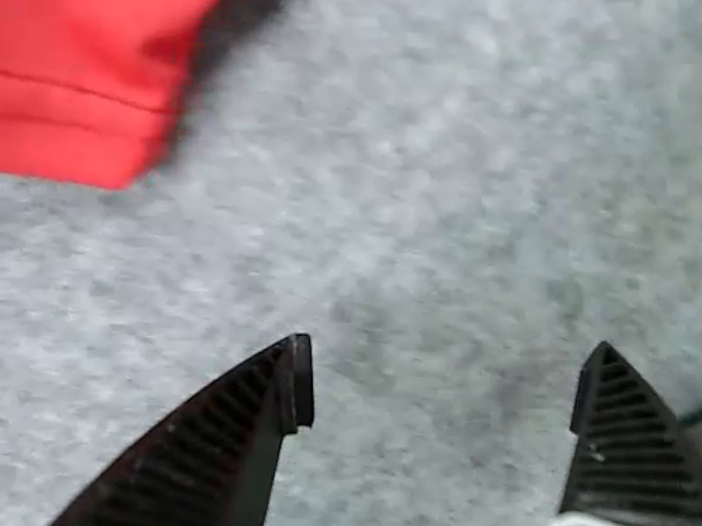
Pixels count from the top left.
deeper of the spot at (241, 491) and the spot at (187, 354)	the spot at (187, 354)
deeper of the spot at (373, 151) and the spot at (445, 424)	the spot at (445, 424)
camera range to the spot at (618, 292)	15 cm
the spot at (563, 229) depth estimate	14 cm
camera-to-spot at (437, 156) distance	13 cm
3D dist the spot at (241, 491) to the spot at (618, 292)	10 cm
